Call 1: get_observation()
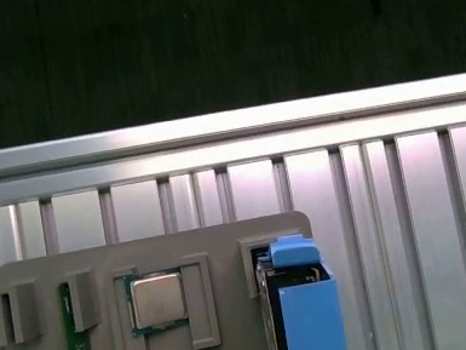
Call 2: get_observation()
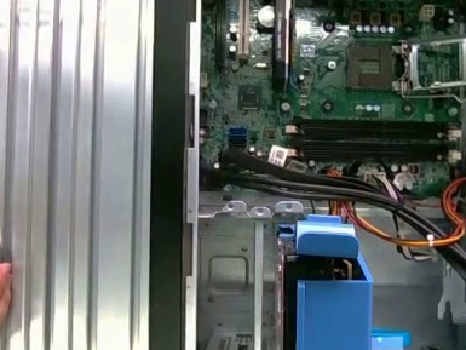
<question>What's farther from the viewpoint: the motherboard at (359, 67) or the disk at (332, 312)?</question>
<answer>The motherboard</answer>
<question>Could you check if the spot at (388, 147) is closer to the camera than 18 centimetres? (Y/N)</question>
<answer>N</answer>
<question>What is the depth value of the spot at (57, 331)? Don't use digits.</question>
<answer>Forty-six centimetres</answer>
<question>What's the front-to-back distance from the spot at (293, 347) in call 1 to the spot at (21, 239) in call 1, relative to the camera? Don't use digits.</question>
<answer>Seventeen centimetres</answer>
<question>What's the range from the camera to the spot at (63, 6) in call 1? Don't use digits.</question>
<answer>One hundred twenty-one centimetres</answer>
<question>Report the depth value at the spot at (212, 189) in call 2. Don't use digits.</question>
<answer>Forty-three centimetres</answer>
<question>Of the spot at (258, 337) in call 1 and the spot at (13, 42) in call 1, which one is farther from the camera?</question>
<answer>The spot at (13, 42) in call 1</answer>
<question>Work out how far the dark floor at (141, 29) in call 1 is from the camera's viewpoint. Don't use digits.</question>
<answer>One hundred twenty centimetres</answer>
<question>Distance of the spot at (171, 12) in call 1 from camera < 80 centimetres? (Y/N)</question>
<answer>N</answer>
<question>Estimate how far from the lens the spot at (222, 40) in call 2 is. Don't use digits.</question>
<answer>Forty-five centimetres</answer>
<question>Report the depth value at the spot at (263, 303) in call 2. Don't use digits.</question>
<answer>Forty-four centimetres</answer>
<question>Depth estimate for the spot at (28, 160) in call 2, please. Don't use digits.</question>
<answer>Forty-seven centimetres</answer>
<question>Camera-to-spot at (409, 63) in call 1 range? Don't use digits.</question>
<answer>One hundred sixteen centimetres</answer>
